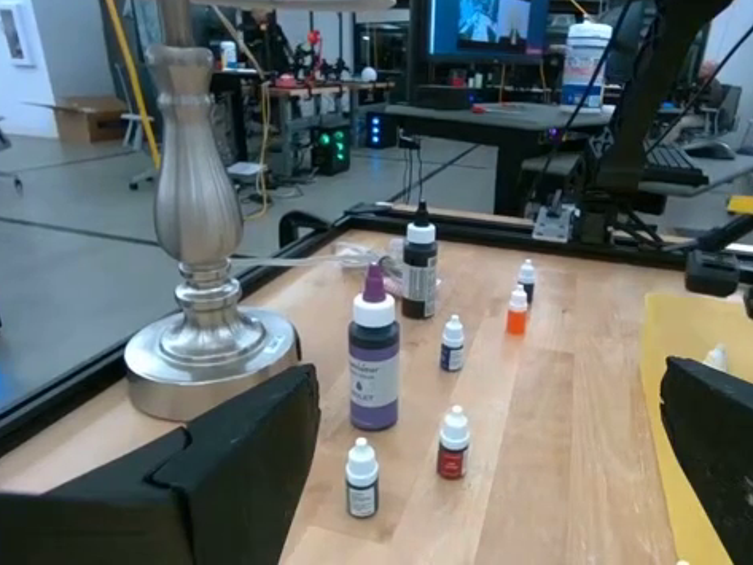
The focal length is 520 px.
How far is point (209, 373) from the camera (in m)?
0.359
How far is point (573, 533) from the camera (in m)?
0.288
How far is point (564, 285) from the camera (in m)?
0.628
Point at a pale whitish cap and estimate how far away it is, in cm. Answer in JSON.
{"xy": [518, 303], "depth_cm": 50.8}
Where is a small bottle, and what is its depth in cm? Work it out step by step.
Pixel: (362, 460)
Edges: (362, 438), (362, 518)
Span in pixels = 518 − 438 = 80 px
Physical span ≈ 4.7 cm
Distance = focal length × physical span ÷ span in pixels = 520 × 4.7 ÷ 80 = 30.6 cm
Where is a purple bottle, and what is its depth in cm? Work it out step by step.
Pixel: (373, 327)
Edges: (374, 264), (374, 430)
Span in pixels = 430 − 264 = 166 px
Physical span ≈ 11.6 cm
Distance = focal length × physical span ÷ span in pixels = 520 × 11.6 ÷ 166 = 36.3 cm
